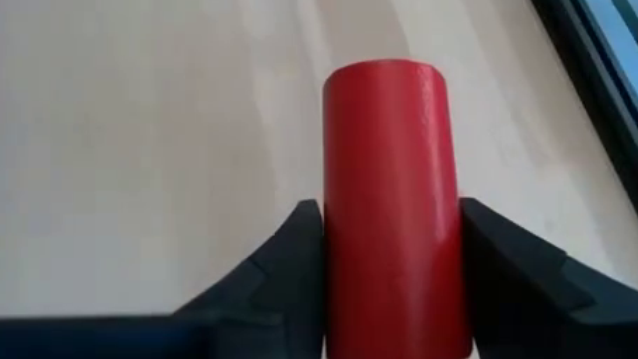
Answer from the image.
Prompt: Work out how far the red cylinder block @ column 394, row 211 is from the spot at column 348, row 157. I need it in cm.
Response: The distance is about 1.5 centimeters.

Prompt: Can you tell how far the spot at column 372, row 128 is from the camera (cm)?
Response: It's 9.1 centimeters away.

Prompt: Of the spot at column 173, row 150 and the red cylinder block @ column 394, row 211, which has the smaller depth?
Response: The red cylinder block @ column 394, row 211 is closer to the camera.

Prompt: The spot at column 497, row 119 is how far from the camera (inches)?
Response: 10.1 inches.

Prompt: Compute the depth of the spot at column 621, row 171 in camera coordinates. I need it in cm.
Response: 25.7 centimeters or so.

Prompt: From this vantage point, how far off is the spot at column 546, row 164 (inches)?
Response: Maybe 9.9 inches.

